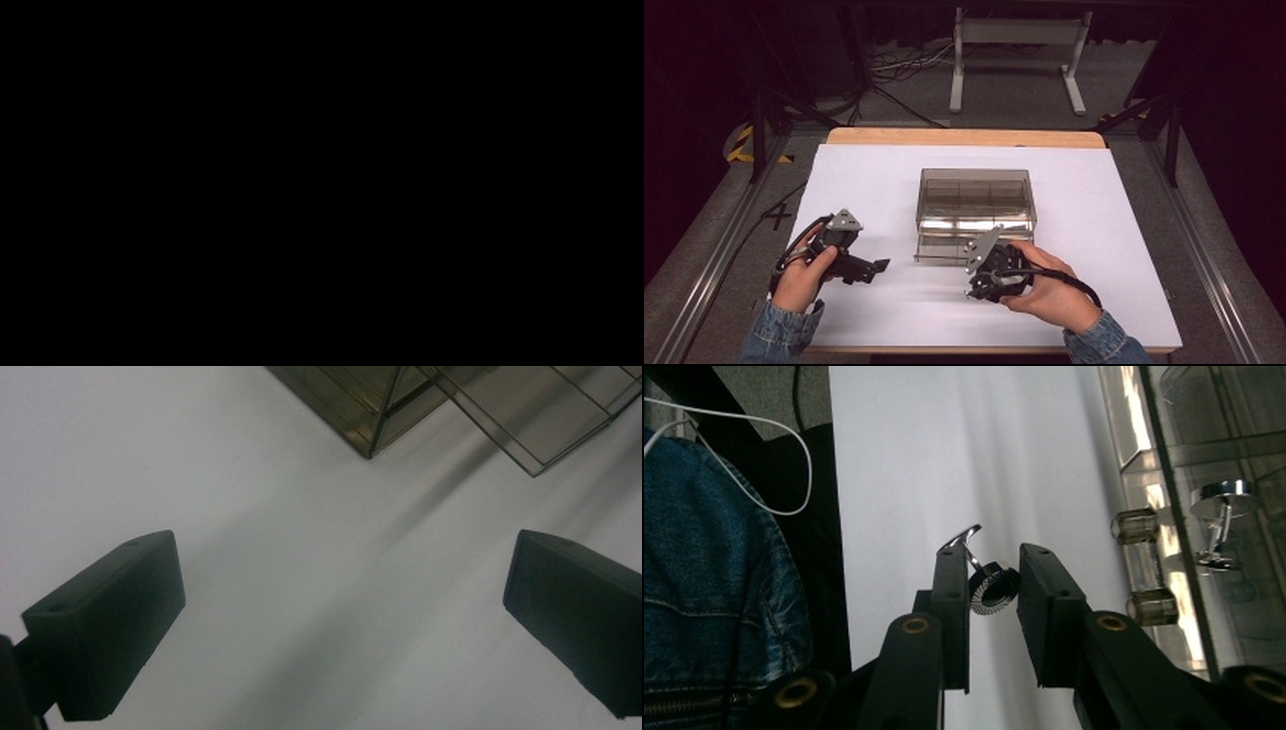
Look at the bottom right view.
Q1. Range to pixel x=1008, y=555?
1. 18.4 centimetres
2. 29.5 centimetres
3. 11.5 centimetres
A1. 1

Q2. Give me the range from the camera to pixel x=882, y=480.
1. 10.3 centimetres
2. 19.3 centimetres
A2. 2

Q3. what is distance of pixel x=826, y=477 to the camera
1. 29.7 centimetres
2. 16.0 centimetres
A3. 1

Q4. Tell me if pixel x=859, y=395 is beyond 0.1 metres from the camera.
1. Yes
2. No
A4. 1

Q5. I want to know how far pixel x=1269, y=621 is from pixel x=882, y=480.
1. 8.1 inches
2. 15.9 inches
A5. 1

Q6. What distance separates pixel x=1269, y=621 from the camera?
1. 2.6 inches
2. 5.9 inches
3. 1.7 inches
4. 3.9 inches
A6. 2

